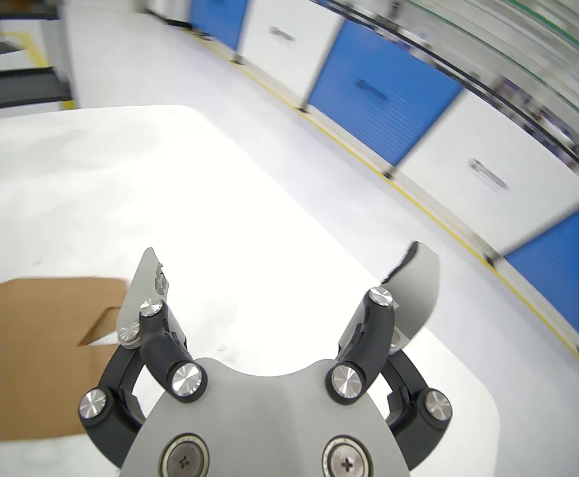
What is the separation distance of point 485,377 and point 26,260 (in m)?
2.152

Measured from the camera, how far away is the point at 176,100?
1922 millimetres

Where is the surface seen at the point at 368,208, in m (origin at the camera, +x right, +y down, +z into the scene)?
(0.867, -0.262, 1.917)

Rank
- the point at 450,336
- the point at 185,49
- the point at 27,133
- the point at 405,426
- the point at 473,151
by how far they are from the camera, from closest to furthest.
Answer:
the point at 405,426
the point at 27,133
the point at 450,336
the point at 473,151
the point at 185,49

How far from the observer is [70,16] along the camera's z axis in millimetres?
2339

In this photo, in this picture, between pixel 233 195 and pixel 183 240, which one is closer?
pixel 183 240

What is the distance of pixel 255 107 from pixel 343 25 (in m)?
1.310

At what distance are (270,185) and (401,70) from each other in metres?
2.569

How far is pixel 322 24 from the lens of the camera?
2279 mm

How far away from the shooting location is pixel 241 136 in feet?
6.342

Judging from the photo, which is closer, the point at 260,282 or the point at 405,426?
the point at 405,426

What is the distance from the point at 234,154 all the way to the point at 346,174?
186.5cm

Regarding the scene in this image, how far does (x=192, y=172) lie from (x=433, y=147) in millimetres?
2662

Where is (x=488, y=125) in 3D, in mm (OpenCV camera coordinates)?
(2004, -1038, 1764)

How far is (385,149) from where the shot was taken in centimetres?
248.0

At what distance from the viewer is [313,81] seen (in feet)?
8.727

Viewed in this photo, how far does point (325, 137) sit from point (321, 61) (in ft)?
3.146

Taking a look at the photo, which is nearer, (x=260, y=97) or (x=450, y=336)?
(x=450, y=336)

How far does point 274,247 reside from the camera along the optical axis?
39.8 cm

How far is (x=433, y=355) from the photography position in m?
0.369

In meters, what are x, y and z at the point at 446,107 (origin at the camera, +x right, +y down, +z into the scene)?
(1.702, -1.274, 1.918)

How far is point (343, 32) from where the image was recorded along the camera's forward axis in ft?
7.190

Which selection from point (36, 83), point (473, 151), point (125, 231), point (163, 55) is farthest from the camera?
point (163, 55)
